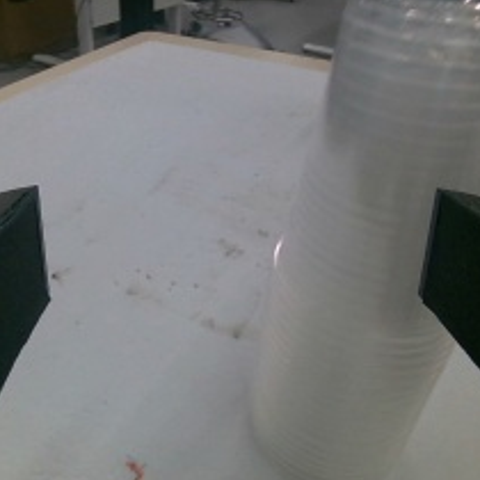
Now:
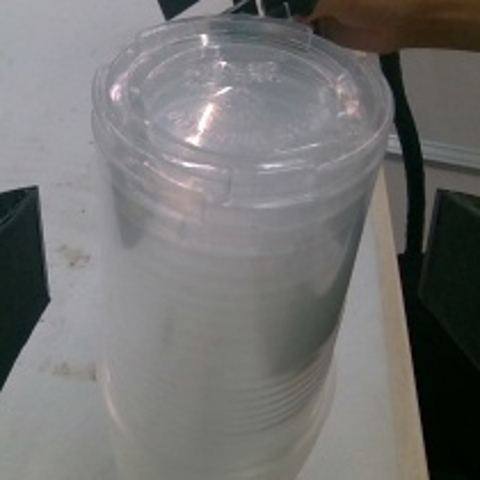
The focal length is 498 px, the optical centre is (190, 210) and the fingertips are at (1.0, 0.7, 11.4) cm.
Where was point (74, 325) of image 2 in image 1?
[223, 295]
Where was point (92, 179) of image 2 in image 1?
[255, 198]
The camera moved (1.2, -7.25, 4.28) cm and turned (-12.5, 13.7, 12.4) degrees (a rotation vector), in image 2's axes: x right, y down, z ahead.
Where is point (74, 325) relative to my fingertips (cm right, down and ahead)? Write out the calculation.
Match in image 1: (223, 295)
Lens distortion: small
Corrected for the turn = (223, 295) rotated by (12.5, -13.7, -12.4) degrees = (110, 190)
Disparity in y = 190 − 325 = -135 px
Pixels from centre = 190 − 210 = -20 px
Depth = (focal length × move down − pixels from centre × move ahead) ÷ disparity = (498 × (-7.25) − (-20) × 4.28) ÷ (-135) = (-3610.5 − (-85.6)) ÷ (-135) = -3524.9 ÷ (-135) = 26.1 cm
Right of the camera = (x − centre x) × depth ÷ focal length = (74 − 190) × 26.1 ÷ 498 = -6.1 cm
Down from the camera = (y − centre y) × depth ÷ focal length = (325 − 210) × 26.1 ÷ 498 = 6.0 cm
Offset = (right, down, depth) − fingertips = (-6.1, 6.0, 26.1) − (1.0, 0.7, 11.4) = (-7.1, 5.3, 14.7) cm
Is that point where the fingertips would close? no
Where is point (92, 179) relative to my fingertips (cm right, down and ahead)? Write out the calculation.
Match in image 1: (255, 198)
Lens distortion: small
Corrected for the turn = (255, 198) rotated by (12.5, -13.7, -12.4) degrees = (120, 86)
Disparity in y = 86 − 179 = -93 px
Pixels from centre = 86 − 210 = -124 px
Depth = (focal length × move down − pixels from centre × move ahead) ÷ disparity = (498 × (-7.25) − (-124) × 4.28) ÷ (-93) = (-3610.5 − (-530.72)) ÷ (-93) = -3079.78 ÷ (-93) = 33.1 cm
Right of the camera = (x − centre x) × depth ÷ focal length = (92 − 190) × 33.1 ÷ 498 = -6.5 cm
Down from the camera = (y − centre y) × depth ÷ focal length = (179 − 210) × 33.1 ÷ 498 = -2.1 cm
Offset = (right, down, depth) − fingertips = (-6.5, -2.1, 33.1) − (1.0, 0.7, 11.4) = (-7.5, -2.8, 21.7) cm
Is that point where the fingertips would close? no
